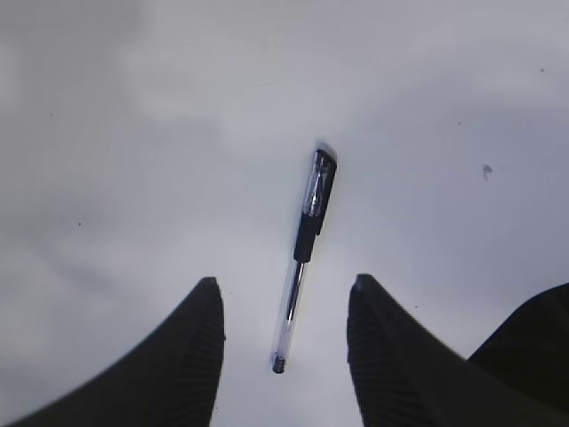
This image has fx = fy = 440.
* **the pen at pixel (x=321, y=178) distance from fingertips:** 13 centimetres.
